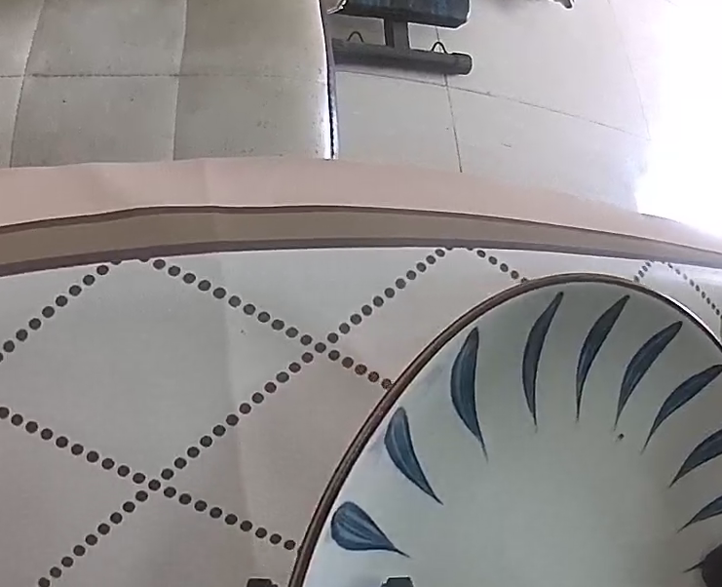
Along the optical axis, point [692, 33] is offset behind point [295, 177] by 1.392m.
